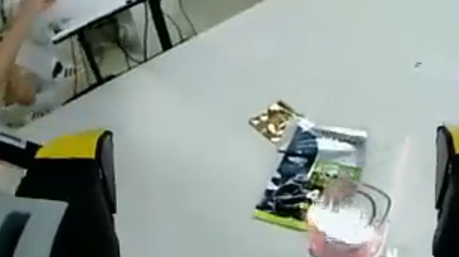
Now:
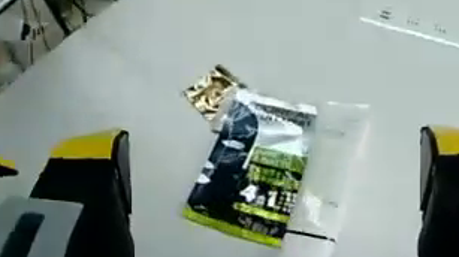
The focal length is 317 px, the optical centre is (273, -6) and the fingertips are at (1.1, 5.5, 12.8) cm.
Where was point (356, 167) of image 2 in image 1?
[401, 175]
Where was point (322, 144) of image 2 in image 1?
[372, 158]
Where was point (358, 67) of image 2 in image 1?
[398, 102]
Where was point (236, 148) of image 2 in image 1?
[301, 162]
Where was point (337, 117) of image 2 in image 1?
[384, 138]
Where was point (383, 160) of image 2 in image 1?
[422, 168]
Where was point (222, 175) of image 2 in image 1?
[288, 183]
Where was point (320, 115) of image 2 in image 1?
[370, 137]
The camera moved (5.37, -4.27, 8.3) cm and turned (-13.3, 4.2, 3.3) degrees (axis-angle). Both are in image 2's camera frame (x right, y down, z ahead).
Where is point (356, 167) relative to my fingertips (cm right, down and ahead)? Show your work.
In image 1: (401, 175)
Lens distortion: too large to triangulate
Estimated depth ≈ 26.3 cm
Right of the camera ≈ 7.9 cm
Down from the camera ≈ 16.7 cm
From the fingertips = (right, down, depth) - fingertips = (7.9, 16.7, 26.3) - (1.1, 5.5, 12.8) = (6.8, 11.2, 13.5) cm
Between the fingers? no
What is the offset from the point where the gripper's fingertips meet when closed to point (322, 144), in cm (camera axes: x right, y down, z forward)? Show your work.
In image 1: (372, 158)
Lens distortion: too large to triangulate
Estimated depth ≈ 28.8 cm
Right of the camera ≈ 4.8 cm
Down from the camera ≈ 15.0 cm
From the fingertips = (right, down, depth) - fingertips = (4.8, 15.0, 28.8) - (1.1, 5.5, 12.8) = (3.7, 9.5, 16.0) cm
Between the fingers? no
